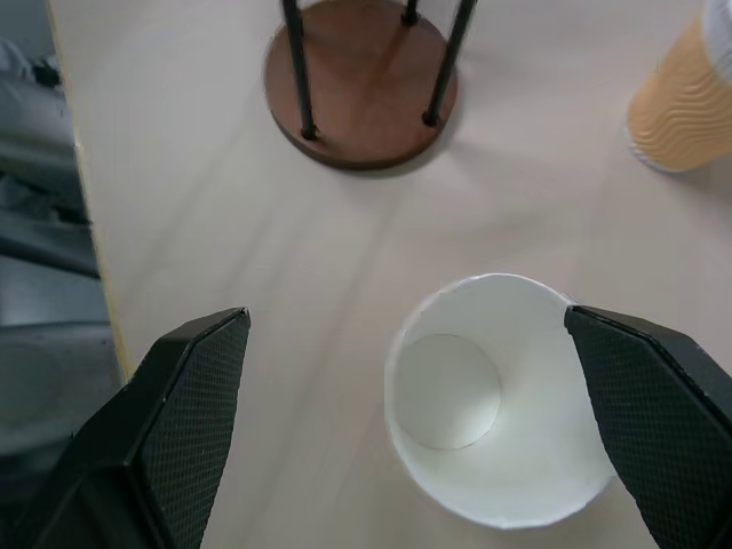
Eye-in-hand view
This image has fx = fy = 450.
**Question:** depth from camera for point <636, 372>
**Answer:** 0.077 m

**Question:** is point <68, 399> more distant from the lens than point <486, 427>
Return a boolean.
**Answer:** true

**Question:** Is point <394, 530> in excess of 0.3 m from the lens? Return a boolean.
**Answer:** false

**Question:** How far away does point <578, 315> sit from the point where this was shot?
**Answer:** 0.099 m

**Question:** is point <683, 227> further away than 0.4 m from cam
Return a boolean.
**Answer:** false

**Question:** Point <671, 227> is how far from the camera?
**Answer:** 0.252 m

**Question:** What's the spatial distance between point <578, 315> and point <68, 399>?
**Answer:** 0.368 m

